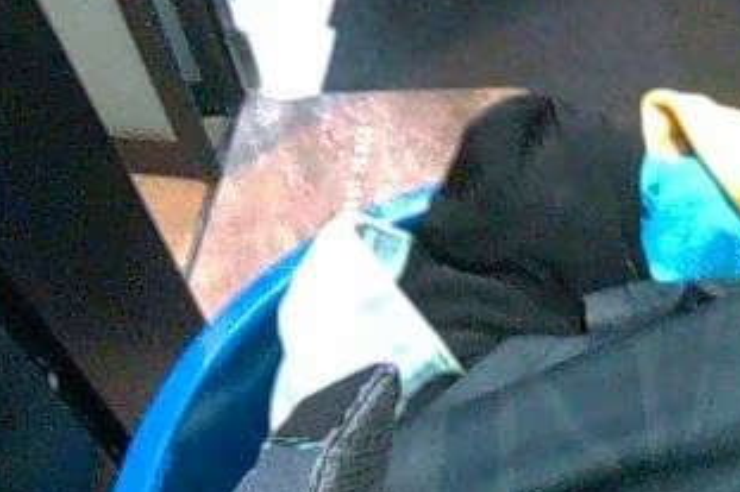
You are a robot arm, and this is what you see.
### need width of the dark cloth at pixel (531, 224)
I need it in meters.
0.081 meters

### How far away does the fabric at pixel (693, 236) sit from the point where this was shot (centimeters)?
37.5 centimeters

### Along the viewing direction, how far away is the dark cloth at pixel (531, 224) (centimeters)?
37.2 centimeters

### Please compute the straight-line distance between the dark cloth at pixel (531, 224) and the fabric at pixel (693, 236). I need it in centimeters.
6.3 centimeters

